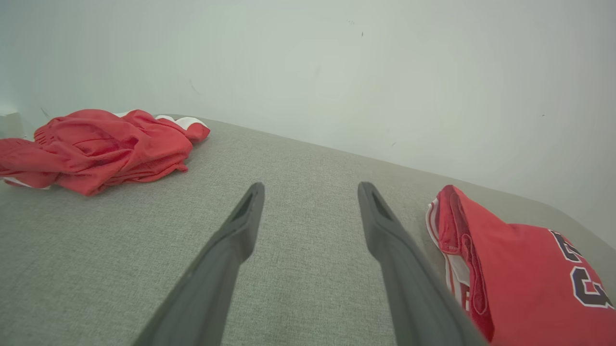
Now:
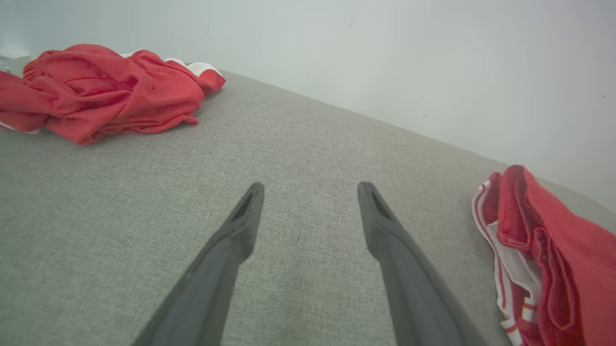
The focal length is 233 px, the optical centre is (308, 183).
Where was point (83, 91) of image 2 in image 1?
[89, 151]
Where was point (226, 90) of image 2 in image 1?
[211, 138]
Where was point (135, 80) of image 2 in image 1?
[136, 139]
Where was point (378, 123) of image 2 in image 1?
[346, 156]
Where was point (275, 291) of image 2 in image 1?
[259, 305]
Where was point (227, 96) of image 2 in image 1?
[212, 144]
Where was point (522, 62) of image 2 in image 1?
[466, 94]
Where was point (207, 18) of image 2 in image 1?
[190, 74]
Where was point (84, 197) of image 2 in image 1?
[94, 240]
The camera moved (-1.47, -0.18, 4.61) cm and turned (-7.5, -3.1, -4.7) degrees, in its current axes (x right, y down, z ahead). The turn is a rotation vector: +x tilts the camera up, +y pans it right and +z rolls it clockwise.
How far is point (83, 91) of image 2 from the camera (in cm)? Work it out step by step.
Match in image 1: (89, 151)
Lens distortion: too large to triangulate
Depth by eye ≈ 19.6 cm
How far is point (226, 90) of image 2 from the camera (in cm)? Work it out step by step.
Match in image 1: (211, 138)
Lens distortion: small
With the camera's turn undone = (211, 138) rotated by (7.5, 3.1, 4.7) degrees = (228, 99)
Shift in y = 99 - 90 = 9 px, too small to triangulate
Depth by eye ≈ 34.4 cm
